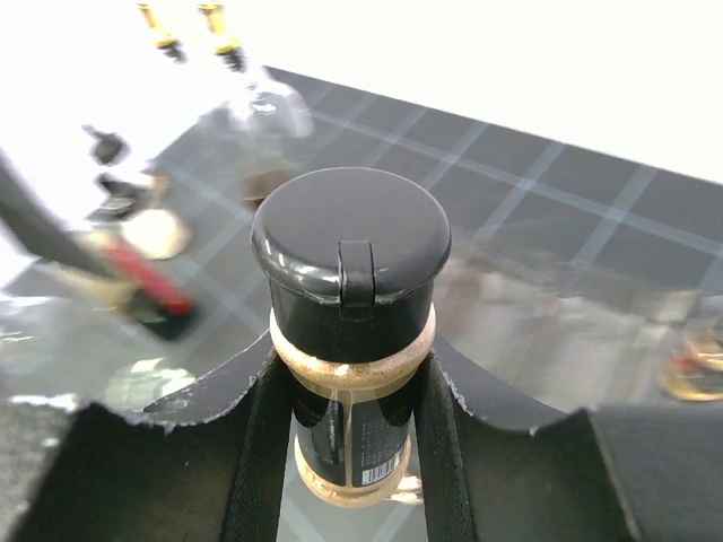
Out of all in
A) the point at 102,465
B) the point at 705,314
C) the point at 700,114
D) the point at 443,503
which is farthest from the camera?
the point at 700,114

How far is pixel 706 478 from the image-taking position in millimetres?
30

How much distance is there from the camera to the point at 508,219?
19.89 inches

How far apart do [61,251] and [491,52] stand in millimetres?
512

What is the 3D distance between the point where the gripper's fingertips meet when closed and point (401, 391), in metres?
0.042

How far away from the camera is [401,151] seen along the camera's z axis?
628 millimetres

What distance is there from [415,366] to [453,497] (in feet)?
0.114

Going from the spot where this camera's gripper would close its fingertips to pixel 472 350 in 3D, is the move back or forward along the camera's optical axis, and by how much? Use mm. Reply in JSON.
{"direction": "forward", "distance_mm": 281}

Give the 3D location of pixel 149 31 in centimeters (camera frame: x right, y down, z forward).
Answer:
(-21.0, -23.6, 43.1)

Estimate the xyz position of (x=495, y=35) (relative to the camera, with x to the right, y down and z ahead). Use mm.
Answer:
(157, -278, 520)

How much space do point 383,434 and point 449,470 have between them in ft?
0.157

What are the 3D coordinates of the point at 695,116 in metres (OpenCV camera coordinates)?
(0.333, -0.154, 0.438)

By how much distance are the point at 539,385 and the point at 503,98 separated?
1.249ft

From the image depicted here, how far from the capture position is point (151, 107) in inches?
33.09

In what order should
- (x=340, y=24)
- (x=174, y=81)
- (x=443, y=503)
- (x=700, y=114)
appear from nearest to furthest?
(x=443, y=503) → (x=700, y=114) → (x=340, y=24) → (x=174, y=81)

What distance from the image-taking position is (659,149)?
1.599ft

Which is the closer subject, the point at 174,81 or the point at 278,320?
the point at 278,320

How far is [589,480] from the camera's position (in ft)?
0.116

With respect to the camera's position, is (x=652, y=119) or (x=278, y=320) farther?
(x=652, y=119)

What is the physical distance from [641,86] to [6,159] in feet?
1.764

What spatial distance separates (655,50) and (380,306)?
1.590 feet

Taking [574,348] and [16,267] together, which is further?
[16,267]

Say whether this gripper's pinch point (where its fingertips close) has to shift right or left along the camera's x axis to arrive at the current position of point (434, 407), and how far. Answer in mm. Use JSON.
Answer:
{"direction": "right", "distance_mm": 17}

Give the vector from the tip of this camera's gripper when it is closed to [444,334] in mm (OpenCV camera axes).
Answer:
(85, 47, 300)

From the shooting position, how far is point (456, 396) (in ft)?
0.263

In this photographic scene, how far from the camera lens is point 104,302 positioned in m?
0.481

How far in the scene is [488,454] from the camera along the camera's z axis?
5.0 centimetres
